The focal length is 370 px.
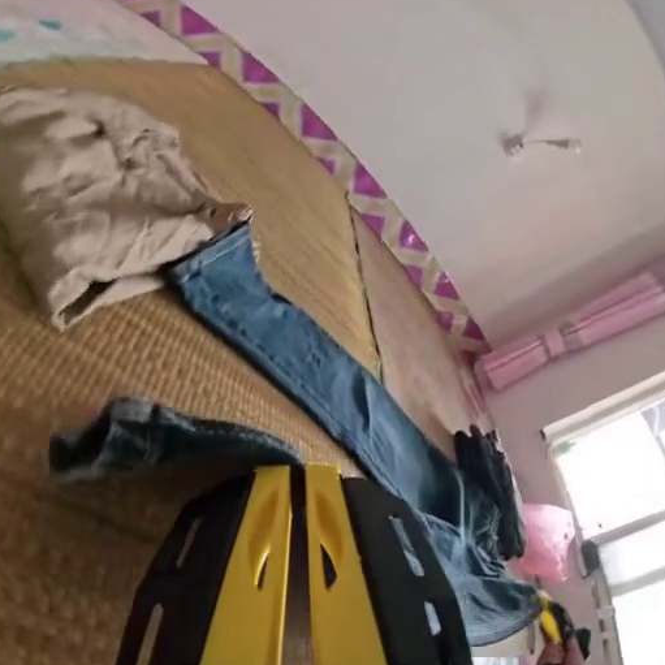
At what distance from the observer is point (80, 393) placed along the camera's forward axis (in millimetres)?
298

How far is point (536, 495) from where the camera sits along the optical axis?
218.4cm

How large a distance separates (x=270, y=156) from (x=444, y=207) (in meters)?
1.496

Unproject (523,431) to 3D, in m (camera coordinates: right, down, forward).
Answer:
(1.498, 0.671, 2.578)

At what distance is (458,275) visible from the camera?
2.856m

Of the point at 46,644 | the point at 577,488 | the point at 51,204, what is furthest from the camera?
the point at 577,488

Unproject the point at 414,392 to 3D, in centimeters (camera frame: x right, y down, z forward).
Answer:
(29.2, 20.2, 128.2)

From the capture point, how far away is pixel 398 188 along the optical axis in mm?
2475

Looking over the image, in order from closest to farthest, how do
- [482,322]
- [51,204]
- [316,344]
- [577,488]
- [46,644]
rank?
[46,644]
[51,204]
[316,344]
[577,488]
[482,322]

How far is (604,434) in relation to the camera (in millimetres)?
2339

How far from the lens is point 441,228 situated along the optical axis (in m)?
2.638

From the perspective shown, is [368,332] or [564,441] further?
[564,441]

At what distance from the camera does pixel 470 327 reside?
3126mm

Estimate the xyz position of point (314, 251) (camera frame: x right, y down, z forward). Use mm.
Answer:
(-54, -254, 1165)

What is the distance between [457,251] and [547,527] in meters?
1.983

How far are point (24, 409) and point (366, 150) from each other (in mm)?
2468

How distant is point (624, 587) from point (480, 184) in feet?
9.222

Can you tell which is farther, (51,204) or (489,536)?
(489,536)

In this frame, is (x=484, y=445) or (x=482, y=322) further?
(x=482, y=322)

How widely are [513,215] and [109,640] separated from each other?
9.900 feet

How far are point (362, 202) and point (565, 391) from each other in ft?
6.707

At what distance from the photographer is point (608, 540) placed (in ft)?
5.874

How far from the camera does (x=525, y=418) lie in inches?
103.91
